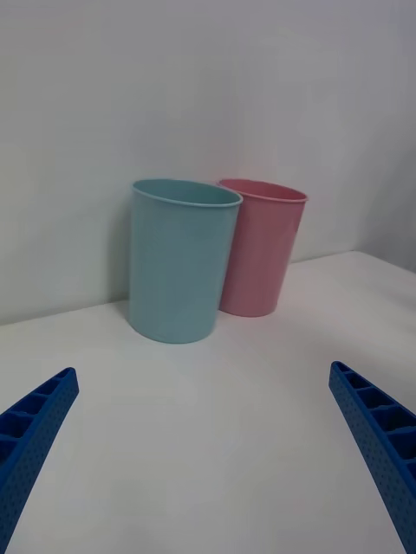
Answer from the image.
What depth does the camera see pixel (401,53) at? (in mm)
807 millimetres
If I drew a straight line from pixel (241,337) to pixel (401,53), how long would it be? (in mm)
796 millimetres
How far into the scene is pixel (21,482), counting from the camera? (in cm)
9.9 centimetres
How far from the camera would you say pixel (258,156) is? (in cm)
67.8 centimetres
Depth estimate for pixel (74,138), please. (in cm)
47.2 centimetres
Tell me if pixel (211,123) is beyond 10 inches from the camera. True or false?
true
